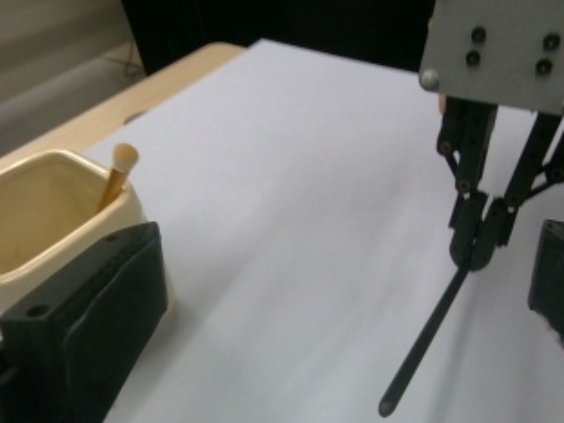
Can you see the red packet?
nope
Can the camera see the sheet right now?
yep
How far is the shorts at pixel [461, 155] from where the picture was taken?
No shorts in view, so I can't say.
